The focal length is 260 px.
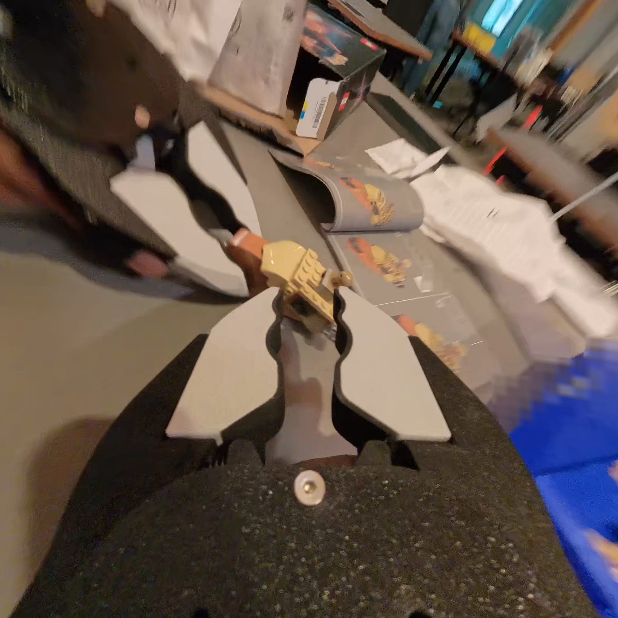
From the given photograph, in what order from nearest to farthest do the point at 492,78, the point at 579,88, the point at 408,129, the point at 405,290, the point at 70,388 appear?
the point at 70,388 < the point at 405,290 < the point at 408,129 < the point at 492,78 < the point at 579,88

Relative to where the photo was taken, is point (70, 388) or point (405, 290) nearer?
point (70, 388)

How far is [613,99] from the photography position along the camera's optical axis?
415.8 cm

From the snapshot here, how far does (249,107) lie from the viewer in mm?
349

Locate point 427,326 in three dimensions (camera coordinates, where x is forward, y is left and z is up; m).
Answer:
(0.245, -0.113, -0.017)

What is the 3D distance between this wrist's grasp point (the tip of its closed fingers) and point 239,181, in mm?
88

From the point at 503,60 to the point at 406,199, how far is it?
4266mm

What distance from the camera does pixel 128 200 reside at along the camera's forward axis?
0.384 feet

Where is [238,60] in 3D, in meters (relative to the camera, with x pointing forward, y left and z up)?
(0.317, 0.086, 0.304)

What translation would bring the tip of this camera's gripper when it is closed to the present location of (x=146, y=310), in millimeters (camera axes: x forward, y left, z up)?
(22, 104, -10)

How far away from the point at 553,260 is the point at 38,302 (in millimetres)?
518

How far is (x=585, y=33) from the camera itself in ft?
15.261

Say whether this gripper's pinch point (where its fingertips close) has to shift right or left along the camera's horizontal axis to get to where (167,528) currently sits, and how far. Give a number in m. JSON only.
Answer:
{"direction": "left", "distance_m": 0.024}

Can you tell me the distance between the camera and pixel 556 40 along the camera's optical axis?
14.339 ft

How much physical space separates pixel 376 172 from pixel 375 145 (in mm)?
147

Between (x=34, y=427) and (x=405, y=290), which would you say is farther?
(x=405, y=290)

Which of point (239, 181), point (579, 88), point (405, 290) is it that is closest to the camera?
point (239, 181)

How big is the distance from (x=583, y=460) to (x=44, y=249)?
0.326 meters

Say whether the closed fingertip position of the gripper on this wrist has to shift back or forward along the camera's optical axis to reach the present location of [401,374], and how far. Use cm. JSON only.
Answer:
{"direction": "back", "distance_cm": 6.5}

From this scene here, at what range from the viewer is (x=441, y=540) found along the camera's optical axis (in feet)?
0.142

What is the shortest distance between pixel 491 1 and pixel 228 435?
7.880m

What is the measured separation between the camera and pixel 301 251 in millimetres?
169

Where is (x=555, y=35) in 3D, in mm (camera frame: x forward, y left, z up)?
(4634, -4409, 4893)

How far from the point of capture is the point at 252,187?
26.7cm

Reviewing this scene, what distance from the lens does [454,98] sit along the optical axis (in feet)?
13.957

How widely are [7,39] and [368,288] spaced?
0.765ft

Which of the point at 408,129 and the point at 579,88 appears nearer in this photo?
the point at 408,129
